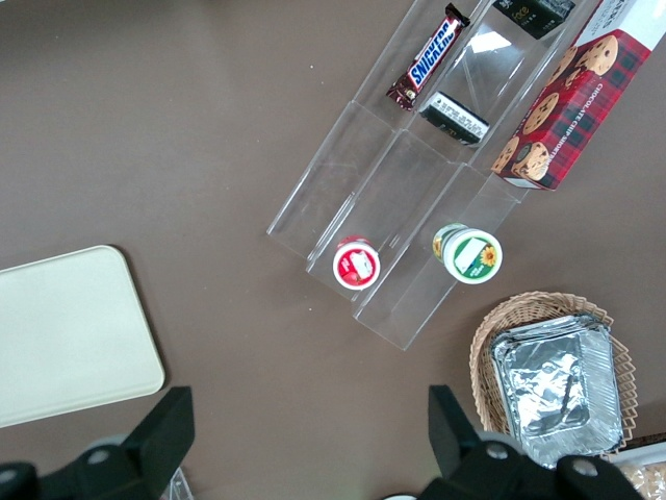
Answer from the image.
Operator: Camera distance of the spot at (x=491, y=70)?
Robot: 0.554 metres
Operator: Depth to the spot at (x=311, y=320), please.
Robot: 0.627 metres
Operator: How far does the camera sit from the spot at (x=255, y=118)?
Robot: 0.577 metres
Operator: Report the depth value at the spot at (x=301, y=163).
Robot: 0.588 metres
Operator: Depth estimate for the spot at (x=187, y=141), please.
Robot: 0.584 metres
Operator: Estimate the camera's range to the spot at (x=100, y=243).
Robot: 0.614 metres
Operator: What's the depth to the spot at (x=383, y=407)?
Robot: 0.649 metres
